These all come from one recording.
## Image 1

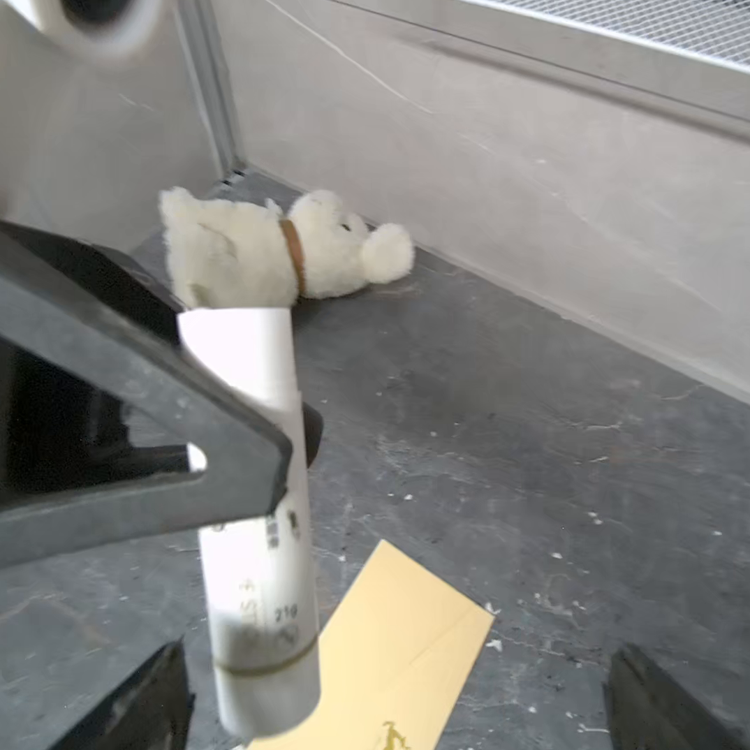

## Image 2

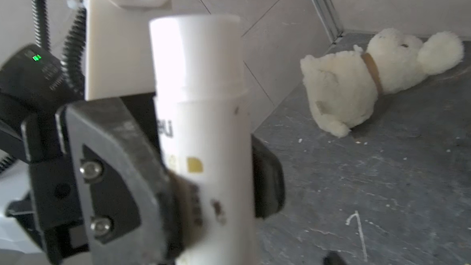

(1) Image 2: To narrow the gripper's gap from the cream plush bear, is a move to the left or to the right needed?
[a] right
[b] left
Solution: [a]
